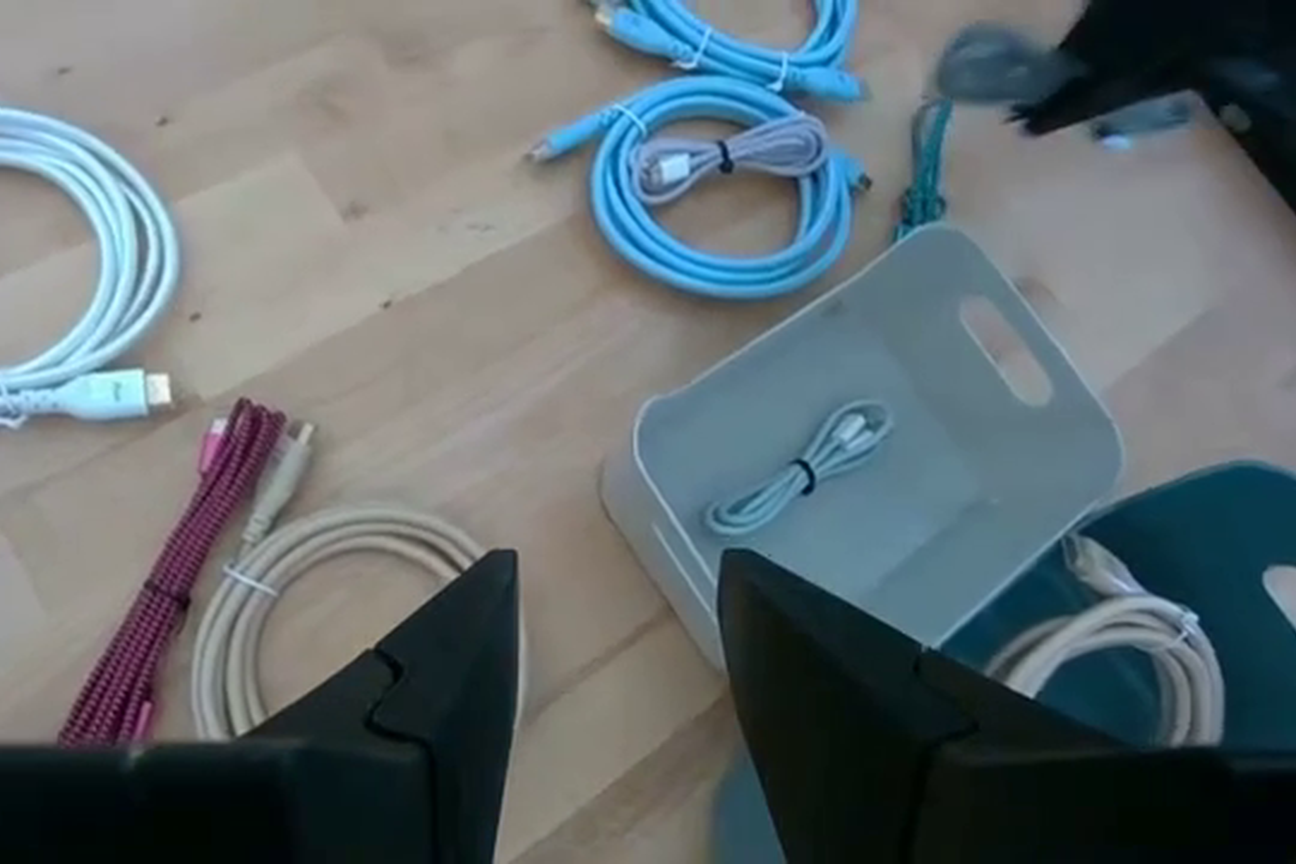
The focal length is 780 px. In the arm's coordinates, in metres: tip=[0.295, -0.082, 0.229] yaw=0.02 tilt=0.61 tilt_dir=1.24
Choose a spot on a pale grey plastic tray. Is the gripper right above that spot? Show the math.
Pale grey plastic tray: at (918, 531)
Spot straight below the gripper: (439, 604)
Error right in the picture: about 0.237 m
Error up in the picture: about 0.035 m
Picture right, in the arm's axes = (cos(yaw), sin(yaw)) = (cos(0.02), sin(0.02)) = (1.000, 0.020)
Picture up, in the arm's axes = (-sin(yaw), cos(yaw)) = (-0.020, 1.000)
Move = error right * picture right + error up * picture up = 0.237 * (1.000, 0.020) + 0.035 * (-0.020, 1.000) = (0.236, 0.040) m
Goal = tip + move = (0.295, -0.082) + (0.236, 0.040) = (0.531, -0.042) m
Length of the move = sqrt(0.236^2 + 0.040^2) = 0.239 m
Lined up (within 0.02 m)? 0.239 >= 0.02, so no
